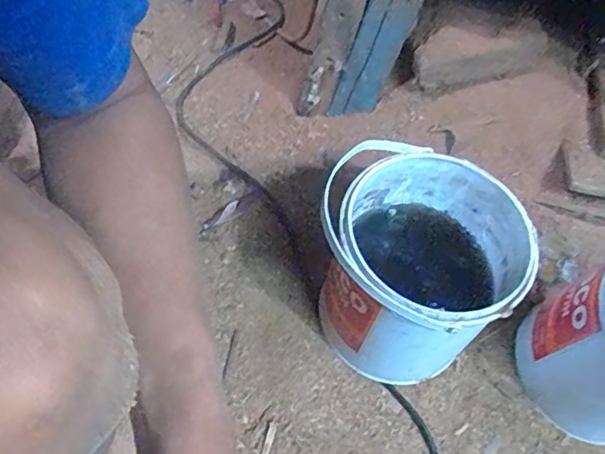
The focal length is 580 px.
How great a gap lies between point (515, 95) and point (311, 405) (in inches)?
18.58

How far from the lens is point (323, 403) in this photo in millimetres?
632

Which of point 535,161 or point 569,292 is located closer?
point 569,292

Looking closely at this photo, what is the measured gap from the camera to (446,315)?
1.594 ft

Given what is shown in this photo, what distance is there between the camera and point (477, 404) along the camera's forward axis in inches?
25.82

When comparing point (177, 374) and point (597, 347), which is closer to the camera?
point (177, 374)

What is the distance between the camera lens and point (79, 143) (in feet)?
1.140

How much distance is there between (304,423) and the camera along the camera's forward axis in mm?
614

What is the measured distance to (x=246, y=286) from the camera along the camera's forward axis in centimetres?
70.0

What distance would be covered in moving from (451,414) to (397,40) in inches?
17.64

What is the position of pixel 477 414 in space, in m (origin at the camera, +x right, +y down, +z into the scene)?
(0.197, 0.211, 0.651)

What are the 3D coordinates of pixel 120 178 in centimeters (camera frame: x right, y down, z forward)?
(-11.1, -3.0, 35.2)

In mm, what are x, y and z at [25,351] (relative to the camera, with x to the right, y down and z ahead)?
(-82, 37, 172)

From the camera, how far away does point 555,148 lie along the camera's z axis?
0.773 m

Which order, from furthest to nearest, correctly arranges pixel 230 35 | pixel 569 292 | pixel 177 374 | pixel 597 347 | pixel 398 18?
pixel 230 35 > pixel 398 18 > pixel 569 292 > pixel 597 347 > pixel 177 374

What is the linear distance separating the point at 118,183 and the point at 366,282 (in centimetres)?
23.0

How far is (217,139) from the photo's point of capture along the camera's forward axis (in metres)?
0.824

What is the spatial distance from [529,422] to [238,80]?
2.016 ft

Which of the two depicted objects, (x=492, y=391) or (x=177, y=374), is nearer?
(x=177, y=374)

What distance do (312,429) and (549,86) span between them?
1.763 feet

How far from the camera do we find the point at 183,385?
0.968 ft

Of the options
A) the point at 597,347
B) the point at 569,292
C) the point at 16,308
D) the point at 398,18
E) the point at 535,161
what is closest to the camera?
the point at 16,308

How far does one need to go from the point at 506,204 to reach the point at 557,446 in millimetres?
286
